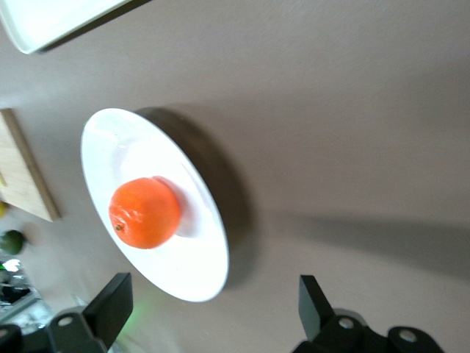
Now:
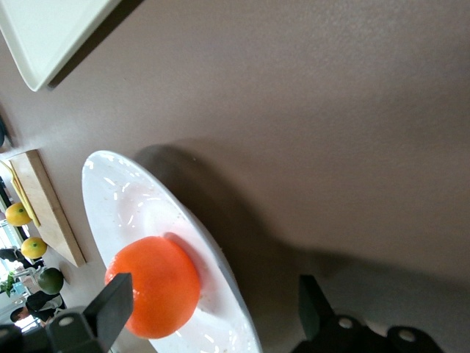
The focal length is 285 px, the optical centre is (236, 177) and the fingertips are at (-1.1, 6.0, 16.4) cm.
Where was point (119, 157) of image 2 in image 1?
[127, 113]
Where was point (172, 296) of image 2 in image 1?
[162, 217]
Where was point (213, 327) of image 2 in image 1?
[187, 245]
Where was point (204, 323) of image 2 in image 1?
[180, 243]
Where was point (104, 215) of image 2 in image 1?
[99, 163]
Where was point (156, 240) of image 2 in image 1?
[148, 180]
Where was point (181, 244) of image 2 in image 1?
[168, 184]
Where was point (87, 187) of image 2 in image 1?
[86, 139]
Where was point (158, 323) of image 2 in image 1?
[151, 236]
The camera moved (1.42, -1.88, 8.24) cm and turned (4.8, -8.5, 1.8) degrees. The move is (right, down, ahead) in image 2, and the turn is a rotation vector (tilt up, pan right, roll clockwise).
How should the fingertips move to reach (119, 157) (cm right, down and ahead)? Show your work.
Same point in image 1: (127, 113)
Lens distortion: small
With the camera's turn undone = (127, 113) rotated by (-4.8, 8.5, -1.8) degrees = (173, 143)
Parallax in x = 173 - 119 = 54 px
Pixels from centre = 173 - 236 = -63 px
Depth = (focal length · move right - pixels from centre · move ahead) / parallax = (285 · 1.42 - (-63) · 8.24) / 54 = (404.7 - (-519.12)) / 54 = 923.82 / 54 = 17.1 cm
Right of the camera = (x - centre x) · depth / focal length = (119 - 236) · 17.1 / 285 = -7.0 cm
Down from the camera = (y - centre y) · depth / focal length = (157 - 177) · 17.1 / 285 = -1.2 cm
From the fingertips = (right, down, depth) - fingertips = (-7.0, -1.2, 17.1) - (-1.1, 6.0, 16.4) = (-5.9, -7.2, 0.7) cm
Would closing now pinch that exact spot? no
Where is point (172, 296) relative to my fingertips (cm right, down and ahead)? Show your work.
Same point in image 1: (162, 217)
Lens distortion: small
With the camera's turn undone = (162, 217) rotated by (-4.8, 8.5, -1.8) degrees = (207, 242)
Parallax in y = 242 - 296 = -54 px
Pixels from centre = 242 - 177 = 65 px
Depth = (focal length · move down - pixels from centre · move ahead) / parallax = (285 · (-1.88) - 65 · 8.24) / (-54) = (-535.8 - 535.6) / (-54) = -1071.4 / (-54) = 19.8 cm
Right of the camera = (x - centre x) · depth / focal length = (172 - 236) · 19.8 / 285 = -4.4 cm
Down from the camera = (y - centre y) · depth / focal length = (296 - 177) · 19.8 / 285 = 8.3 cm
From the fingertips = (right, down, depth) - fingertips = (-4.4, 8.3, 19.8) - (-1.1, 6.0, 16.4) = (-3.3, 2.3, 3.4) cm
Would closing now pinch that exact spot? no
